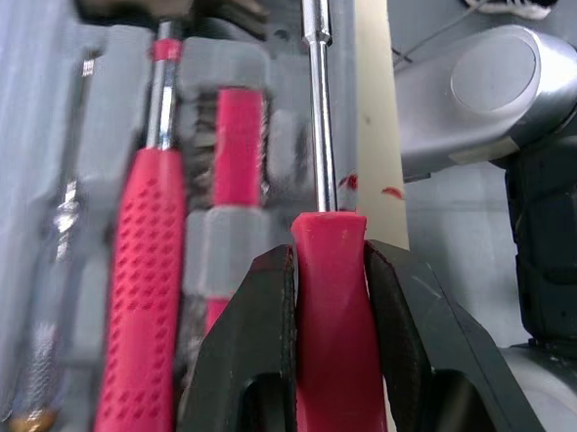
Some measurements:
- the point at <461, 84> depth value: 26.7 cm.
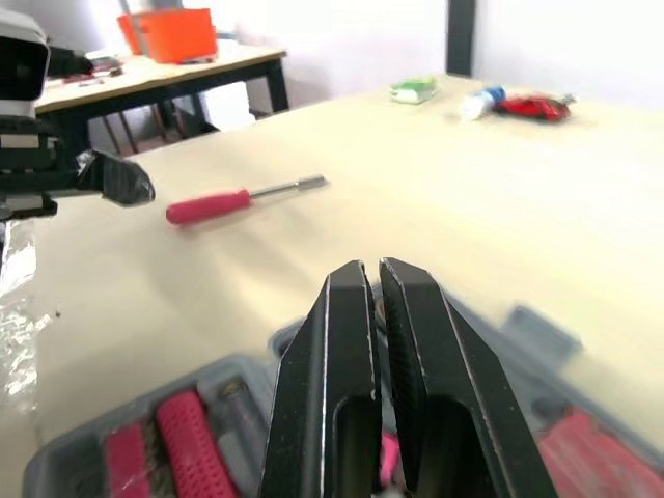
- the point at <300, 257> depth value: 36.0 cm.
